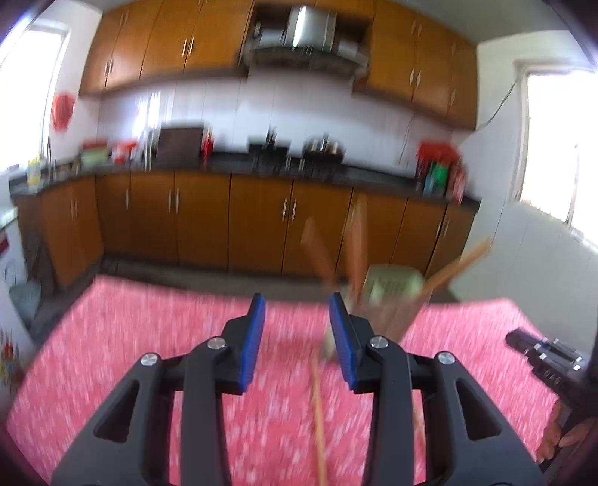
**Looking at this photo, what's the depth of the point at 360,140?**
180 cm

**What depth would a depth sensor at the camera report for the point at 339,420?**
23 cm

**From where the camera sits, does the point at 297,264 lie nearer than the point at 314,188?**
No

